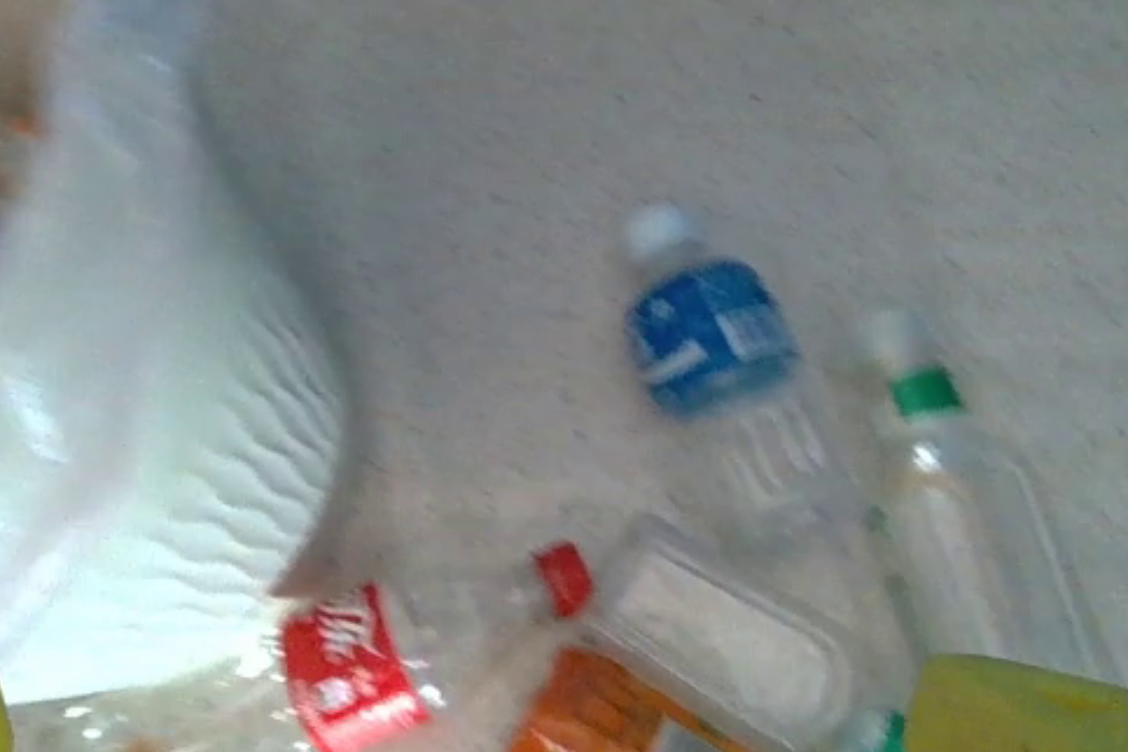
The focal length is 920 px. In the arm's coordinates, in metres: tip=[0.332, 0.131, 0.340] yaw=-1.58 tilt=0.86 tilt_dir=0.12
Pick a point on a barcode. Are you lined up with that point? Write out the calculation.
Barcode: at (678, 750)
Where the gripper would land, going straight down: (561, 727)
Error right in the image: about 0.042 m
Error up in the image: about -0.009 m
Image right, in the arm's axes = (cos(yaw), sin(yaw)) = (cos(-1.58), sin(-1.58)) = (-0.009, -1.000)
Image up, in the arm's axes = (-sin(yaw), cos(yaw)) = (1.000, -0.009)
Move = error right * image right + error up * image up = 0.042 * (-0.009, -1.000) + (-0.009) * (1.000, -0.009) = (-0.009, -0.042) m
Target = tip + move = (0.332, 0.131) + (-0.009, -0.042) = (0.323, 0.089) m
Distance to move = sqrt((-0.009)^2 + (-0.042)^2) = 0.043 m
Lined up (within 0.02 m)? 0.043 >= 0.02, so no
